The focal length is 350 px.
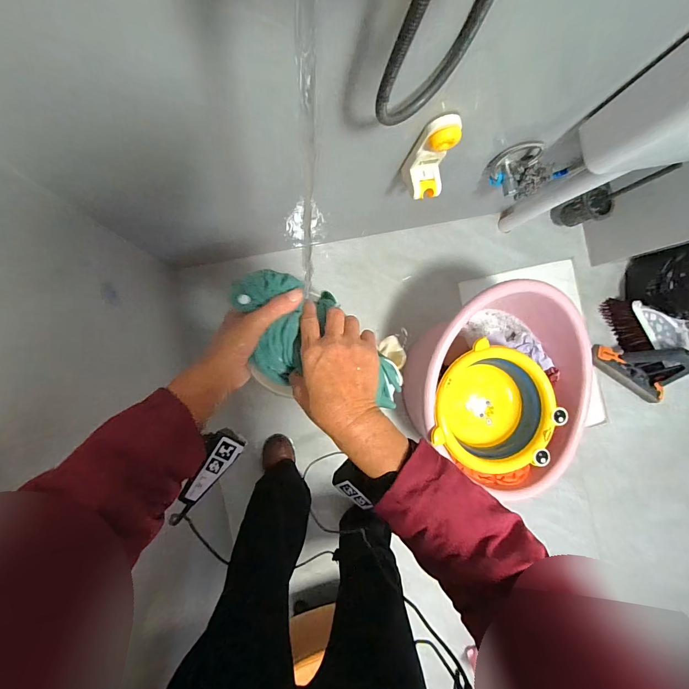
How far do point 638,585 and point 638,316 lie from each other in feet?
2.91

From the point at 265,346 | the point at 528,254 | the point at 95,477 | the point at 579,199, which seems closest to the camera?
the point at 95,477

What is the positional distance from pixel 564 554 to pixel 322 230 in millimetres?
1330

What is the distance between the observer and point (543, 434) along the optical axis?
820mm

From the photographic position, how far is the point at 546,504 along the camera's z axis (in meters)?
1.19

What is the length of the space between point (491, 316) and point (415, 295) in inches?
9.82

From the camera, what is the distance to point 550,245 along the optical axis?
113.8 cm

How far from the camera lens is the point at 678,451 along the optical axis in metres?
1.20

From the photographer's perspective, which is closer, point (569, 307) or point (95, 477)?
point (95, 477)

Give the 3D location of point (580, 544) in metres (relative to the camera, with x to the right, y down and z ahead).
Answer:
(0.788, 0.668, 1.157)

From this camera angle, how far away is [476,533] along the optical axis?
0.27 meters

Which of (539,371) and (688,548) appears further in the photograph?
(688,548)

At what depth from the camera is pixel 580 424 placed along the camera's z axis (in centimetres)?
85.8

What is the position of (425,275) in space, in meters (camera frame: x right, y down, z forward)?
(0.249, -0.212, 1.063)

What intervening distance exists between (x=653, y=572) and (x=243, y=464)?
1408 mm

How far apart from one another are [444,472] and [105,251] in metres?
0.67

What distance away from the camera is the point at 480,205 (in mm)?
1020

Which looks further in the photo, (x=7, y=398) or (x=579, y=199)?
(x=579, y=199)

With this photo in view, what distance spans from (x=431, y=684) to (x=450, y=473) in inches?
18.54

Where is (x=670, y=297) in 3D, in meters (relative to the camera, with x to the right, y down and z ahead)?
(0.977, -0.141, 1.040)

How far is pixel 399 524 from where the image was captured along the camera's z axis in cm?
27.8

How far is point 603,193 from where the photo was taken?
1.01 metres

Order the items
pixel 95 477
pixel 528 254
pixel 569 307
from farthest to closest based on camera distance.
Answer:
pixel 528 254, pixel 569 307, pixel 95 477
